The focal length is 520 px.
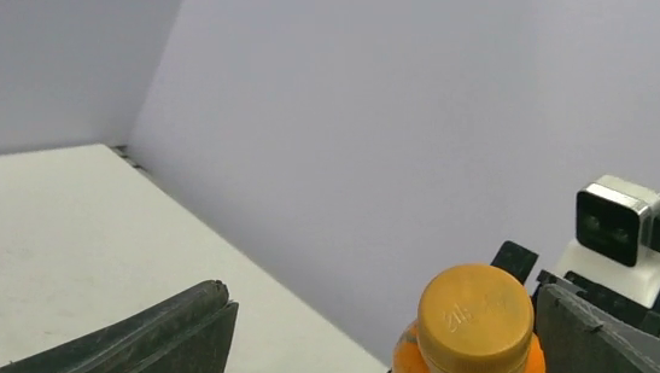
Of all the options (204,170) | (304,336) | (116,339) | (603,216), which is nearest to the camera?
(116,339)

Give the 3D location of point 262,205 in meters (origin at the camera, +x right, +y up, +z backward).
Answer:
(-0.108, -0.033, -0.884)

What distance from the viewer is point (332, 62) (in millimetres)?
789

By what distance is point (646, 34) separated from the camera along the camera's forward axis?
2.057 feet

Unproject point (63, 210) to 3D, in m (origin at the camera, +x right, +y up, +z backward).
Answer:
(-0.350, -0.034, -0.741)

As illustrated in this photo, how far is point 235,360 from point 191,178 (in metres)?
0.39

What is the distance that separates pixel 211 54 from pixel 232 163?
0.565ft

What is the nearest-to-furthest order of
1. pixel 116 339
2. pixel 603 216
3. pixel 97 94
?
pixel 116 339 → pixel 603 216 → pixel 97 94

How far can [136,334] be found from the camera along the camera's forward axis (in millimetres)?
104

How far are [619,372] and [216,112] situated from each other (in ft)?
2.80

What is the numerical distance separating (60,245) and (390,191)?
17.25 inches

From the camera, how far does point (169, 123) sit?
3.072 ft

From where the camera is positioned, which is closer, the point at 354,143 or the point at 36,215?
the point at 36,215

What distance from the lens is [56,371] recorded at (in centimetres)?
8.6

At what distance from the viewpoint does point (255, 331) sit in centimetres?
70.7

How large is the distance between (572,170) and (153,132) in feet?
2.26

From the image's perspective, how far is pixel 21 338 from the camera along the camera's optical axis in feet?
1.80

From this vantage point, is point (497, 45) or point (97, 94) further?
point (97, 94)

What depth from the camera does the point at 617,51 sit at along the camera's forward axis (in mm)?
643

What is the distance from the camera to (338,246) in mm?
837

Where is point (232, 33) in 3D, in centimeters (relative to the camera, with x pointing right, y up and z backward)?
(-14.6, 23.3, -85.1)

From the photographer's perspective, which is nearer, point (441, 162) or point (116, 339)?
point (116, 339)

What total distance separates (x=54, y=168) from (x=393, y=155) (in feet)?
1.60
